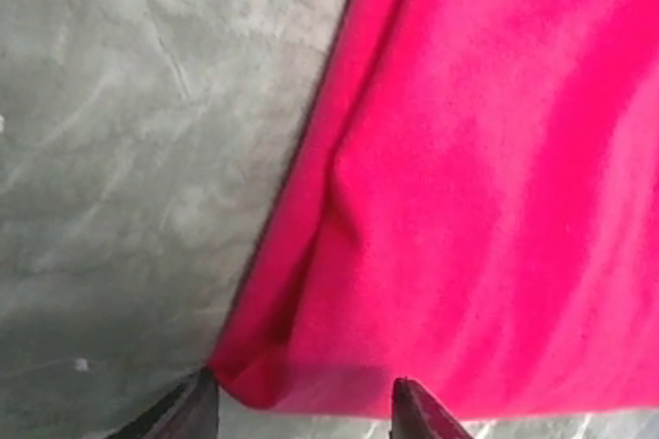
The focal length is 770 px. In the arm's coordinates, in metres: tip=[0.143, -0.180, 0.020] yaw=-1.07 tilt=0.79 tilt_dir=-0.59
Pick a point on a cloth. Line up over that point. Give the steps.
Cloth: pixel (602, 20)
Spot straight below the gripper: (277, 374)
Gap right in the image ≈ 0.093 m
Gap up in the image ≈ 0.057 m
Image right, in the arm's axes = (cos(yaw), sin(yaw)) = (cos(-1.07), sin(-1.07)) = (0.480, -0.877)
Image up, in the arm's axes = (-sin(yaw), cos(yaw)) = (0.877, 0.480)
Move = gap right × image right + gap up × image up = 0.093 × (0.480, -0.877) + 0.057 × (0.877, 0.480) = (0.095, -0.054) m
Goal = tip + move = (0.143, -0.180) + (0.095, -0.054) = (0.238, -0.234) m
Length of the move = √(0.095² + (-0.054)²) = 0.109 m
Lined up to begin with (within 0.02 m)? 0.109 ≥ 0.02, so no
